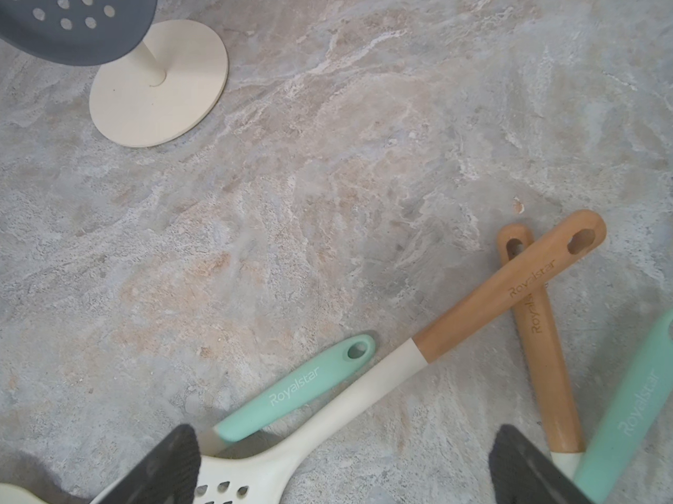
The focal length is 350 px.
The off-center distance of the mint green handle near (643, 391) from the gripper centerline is 0.158 m right.
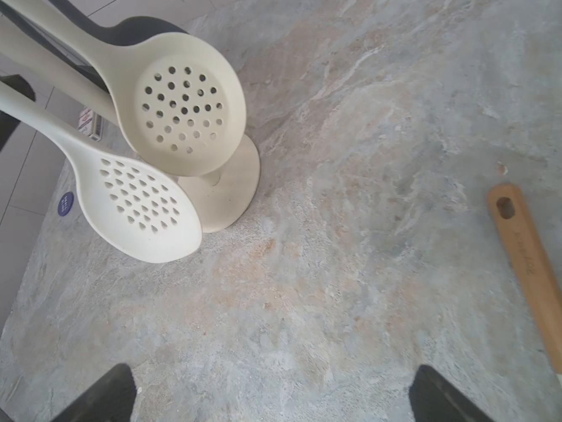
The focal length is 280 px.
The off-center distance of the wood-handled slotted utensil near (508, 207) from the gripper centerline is 0.184 m right.
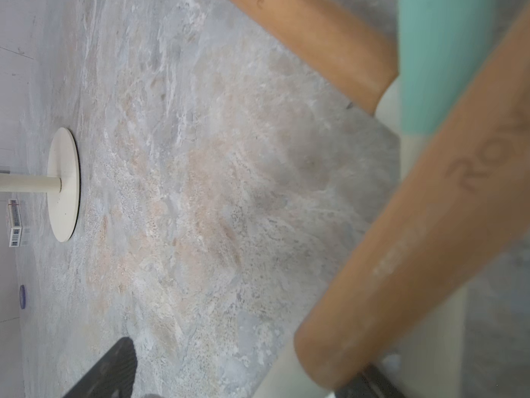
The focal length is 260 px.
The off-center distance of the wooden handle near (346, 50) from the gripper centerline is 0.036 m right.
